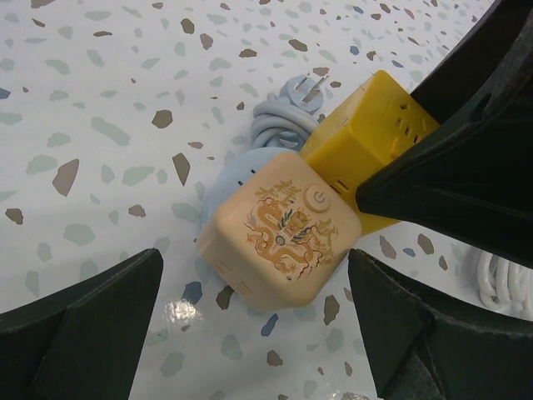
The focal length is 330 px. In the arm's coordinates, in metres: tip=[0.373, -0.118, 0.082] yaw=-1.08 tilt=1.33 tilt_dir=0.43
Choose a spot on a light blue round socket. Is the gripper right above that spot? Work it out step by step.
Light blue round socket: pixel (248, 162)
Spot straight below the gripper: (253, 256)
Error right in the image: about 0.002 m
Error up in the image: about 0.076 m
Image right, in the arm's axes = (cos(yaw), sin(yaw)) = (cos(-1.08), sin(-1.08)) = (0.471, -0.882)
Image up, in the arm's axes = (-sin(yaw), cos(yaw)) = (0.882, 0.471)
Move = error right * image right + error up * image up = 0.002 * (0.471, -0.882) + 0.076 * (0.882, 0.471) = (0.068, 0.034) m
Goal = tip + move = (0.373, -0.118) + (0.068, 0.034) = (0.441, -0.084) m
Distance to move = sqrt(0.068^2 + 0.034^2) = 0.076 m
Lined up (within 0.02 m)? 0.076 >= 0.02, so no
